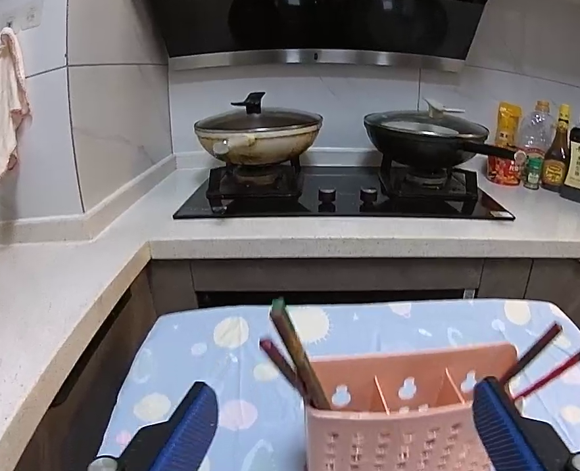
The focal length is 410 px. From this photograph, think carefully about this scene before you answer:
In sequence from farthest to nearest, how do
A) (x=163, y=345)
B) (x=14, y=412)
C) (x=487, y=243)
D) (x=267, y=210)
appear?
(x=267, y=210) > (x=487, y=243) > (x=163, y=345) > (x=14, y=412)

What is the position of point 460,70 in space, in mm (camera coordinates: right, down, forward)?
(504, -520, 1093)

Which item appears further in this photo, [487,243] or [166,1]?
[166,1]

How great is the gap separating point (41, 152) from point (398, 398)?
0.788 meters

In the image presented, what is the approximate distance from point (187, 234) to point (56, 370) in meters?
0.392

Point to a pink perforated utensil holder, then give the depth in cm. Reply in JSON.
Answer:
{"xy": [398, 455], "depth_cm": 26.7}

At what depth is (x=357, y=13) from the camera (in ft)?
3.222

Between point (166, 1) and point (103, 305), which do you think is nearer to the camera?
point (103, 305)

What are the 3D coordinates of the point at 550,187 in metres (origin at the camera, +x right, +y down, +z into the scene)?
(0.796, -0.167, 1.060)

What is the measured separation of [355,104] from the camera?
3.939 feet

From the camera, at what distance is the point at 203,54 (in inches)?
43.60

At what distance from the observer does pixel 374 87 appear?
3.862 ft

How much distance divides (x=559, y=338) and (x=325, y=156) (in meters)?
0.900

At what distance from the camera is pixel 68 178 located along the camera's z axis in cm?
72.9

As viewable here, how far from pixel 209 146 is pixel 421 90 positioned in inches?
27.11

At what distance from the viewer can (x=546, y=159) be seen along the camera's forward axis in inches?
41.02

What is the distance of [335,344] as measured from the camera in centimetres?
53.1

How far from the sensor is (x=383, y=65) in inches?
45.19
